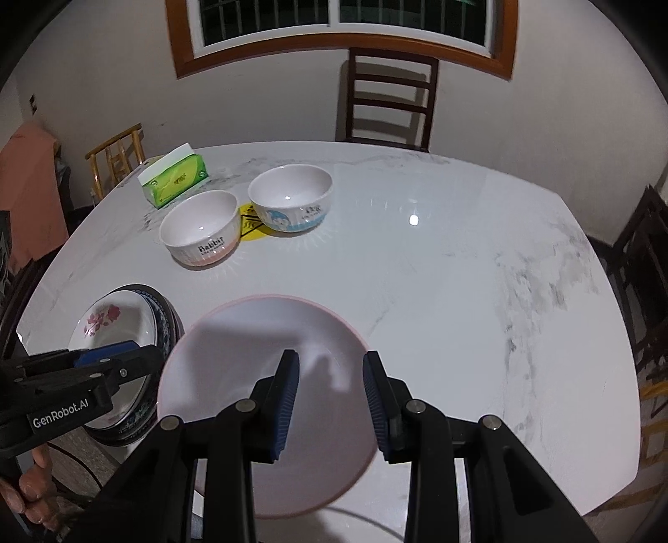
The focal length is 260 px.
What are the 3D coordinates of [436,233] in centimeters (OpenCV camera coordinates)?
(15.4, -8.0, 34.1)

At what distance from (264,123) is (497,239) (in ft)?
3.696

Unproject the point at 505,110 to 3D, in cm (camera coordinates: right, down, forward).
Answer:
(78.2, -79.7, 72.5)

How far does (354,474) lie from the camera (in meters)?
0.116

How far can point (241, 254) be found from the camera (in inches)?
12.77

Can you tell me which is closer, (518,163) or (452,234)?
(452,234)

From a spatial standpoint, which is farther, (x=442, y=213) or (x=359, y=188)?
(x=359, y=188)

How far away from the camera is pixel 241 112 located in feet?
3.129

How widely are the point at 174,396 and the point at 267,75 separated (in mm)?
1216

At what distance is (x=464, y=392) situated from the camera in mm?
209

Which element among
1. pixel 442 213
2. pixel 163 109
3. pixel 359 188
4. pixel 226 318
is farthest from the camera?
pixel 163 109

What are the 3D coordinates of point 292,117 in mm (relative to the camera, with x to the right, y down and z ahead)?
(-168, -781, 973)

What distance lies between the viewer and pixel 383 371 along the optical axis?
99mm

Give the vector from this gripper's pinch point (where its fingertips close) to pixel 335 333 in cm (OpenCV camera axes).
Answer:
(0.3, -0.6, 4.8)

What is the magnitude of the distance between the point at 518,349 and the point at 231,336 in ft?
0.976

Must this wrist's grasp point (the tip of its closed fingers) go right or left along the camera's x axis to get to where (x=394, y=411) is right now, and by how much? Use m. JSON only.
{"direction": "right", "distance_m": 0.020}

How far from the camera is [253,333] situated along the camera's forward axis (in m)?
0.194

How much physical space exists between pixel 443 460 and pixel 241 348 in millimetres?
176

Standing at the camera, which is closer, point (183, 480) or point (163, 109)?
point (183, 480)

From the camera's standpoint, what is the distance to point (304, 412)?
0.654ft

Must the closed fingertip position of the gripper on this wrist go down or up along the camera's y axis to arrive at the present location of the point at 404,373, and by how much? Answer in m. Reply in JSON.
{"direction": "down", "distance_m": 0.043}

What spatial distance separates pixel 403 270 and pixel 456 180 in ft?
0.974

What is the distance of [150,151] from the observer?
3.617ft

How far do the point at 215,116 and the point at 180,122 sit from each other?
0.230 m

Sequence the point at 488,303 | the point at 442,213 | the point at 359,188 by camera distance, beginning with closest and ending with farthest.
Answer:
the point at 488,303 → the point at 442,213 → the point at 359,188

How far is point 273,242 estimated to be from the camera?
0.336m

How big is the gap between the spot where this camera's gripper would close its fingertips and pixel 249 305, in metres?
0.084
